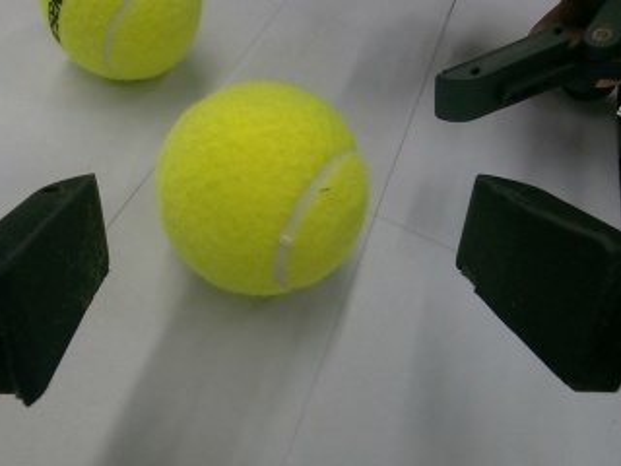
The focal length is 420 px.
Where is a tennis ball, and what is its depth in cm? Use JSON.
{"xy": [262, 173], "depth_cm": 10.6}
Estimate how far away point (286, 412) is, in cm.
13.5
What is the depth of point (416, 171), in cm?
19.7
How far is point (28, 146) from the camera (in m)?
0.172
